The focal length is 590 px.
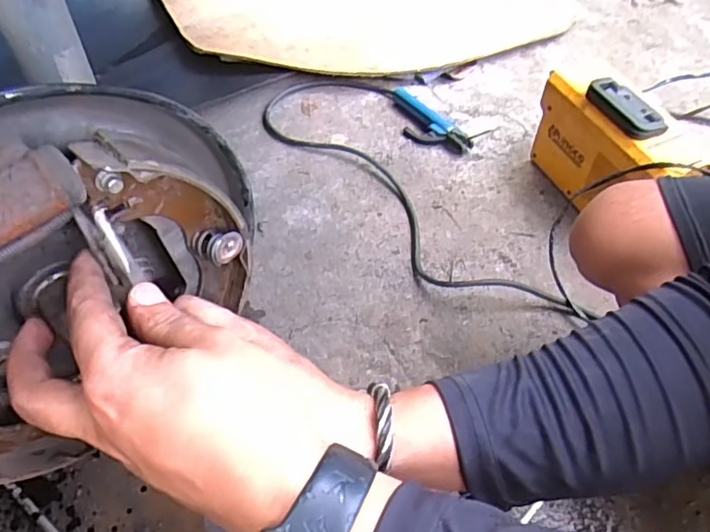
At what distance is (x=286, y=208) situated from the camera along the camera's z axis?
1.011m

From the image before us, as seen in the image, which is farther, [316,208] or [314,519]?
[316,208]

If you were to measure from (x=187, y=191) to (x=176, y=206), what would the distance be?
0.011 metres

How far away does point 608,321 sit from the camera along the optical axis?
367 millimetres

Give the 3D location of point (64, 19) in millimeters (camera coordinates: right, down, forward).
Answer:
(-166, -141, 336)

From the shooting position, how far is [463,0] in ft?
4.264

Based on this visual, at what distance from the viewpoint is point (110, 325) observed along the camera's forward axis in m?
0.257

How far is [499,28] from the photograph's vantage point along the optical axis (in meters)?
1.251

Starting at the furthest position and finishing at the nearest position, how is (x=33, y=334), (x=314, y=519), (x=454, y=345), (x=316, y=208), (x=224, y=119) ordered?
1. (x=224, y=119)
2. (x=316, y=208)
3. (x=454, y=345)
4. (x=33, y=334)
5. (x=314, y=519)

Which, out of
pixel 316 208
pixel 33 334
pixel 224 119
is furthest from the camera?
pixel 224 119

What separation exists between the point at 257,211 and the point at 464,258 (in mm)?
356

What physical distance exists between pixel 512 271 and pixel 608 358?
1.974ft

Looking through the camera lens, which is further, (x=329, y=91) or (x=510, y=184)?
(x=329, y=91)

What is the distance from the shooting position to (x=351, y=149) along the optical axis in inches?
43.45

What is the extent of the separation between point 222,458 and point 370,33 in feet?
3.807

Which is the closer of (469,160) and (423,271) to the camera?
(423,271)

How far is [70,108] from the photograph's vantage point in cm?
26.8

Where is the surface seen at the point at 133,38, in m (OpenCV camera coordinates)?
(-0.504, -0.517, 1.336)

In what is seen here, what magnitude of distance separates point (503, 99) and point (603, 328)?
90.5cm

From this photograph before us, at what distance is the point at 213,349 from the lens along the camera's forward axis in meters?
0.253

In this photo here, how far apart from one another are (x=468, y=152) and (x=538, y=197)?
0.153 m

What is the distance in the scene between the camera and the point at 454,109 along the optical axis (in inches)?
45.72

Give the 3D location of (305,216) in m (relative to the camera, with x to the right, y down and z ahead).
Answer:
(-0.084, -0.084, 1.002)
